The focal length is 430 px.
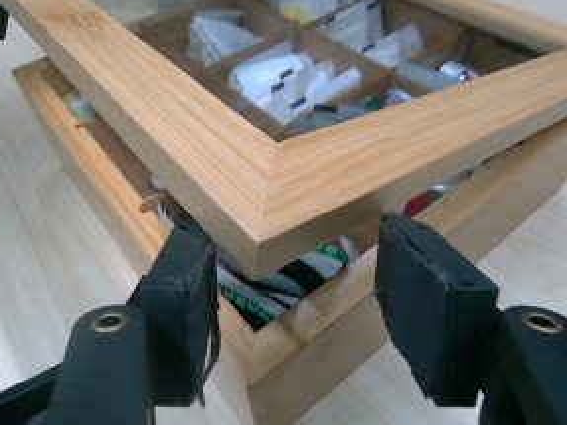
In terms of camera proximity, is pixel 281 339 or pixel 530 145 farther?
pixel 530 145

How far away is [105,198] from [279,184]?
0.344ft

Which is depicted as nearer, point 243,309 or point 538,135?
point 243,309

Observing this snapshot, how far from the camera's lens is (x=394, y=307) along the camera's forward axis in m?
0.090

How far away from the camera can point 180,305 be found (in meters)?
0.068

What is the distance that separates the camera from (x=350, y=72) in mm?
222

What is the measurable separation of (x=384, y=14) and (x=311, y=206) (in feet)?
0.797

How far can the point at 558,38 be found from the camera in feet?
0.719

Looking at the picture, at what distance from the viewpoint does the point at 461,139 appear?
0.122 meters

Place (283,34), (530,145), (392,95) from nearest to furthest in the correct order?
(530,145)
(392,95)
(283,34)

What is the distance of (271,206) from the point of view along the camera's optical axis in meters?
0.087

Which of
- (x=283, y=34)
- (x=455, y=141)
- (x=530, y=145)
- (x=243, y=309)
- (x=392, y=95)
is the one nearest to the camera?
(x=455, y=141)

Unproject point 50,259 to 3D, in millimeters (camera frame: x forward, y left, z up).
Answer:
(239, 134, -27)

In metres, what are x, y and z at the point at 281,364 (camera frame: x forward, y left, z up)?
(0.126, 0.001, -0.045)

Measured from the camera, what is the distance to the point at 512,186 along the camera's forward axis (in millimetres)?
181

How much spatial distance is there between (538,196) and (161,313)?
22.8 cm

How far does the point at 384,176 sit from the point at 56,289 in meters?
0.200

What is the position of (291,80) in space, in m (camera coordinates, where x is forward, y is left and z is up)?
(0.231, -0.004, 0.071)

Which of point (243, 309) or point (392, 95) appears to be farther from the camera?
point (392, 95)

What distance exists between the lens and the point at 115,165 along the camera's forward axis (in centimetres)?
17.9

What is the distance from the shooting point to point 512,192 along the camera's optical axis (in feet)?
0.614

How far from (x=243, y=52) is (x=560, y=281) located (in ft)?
0.675
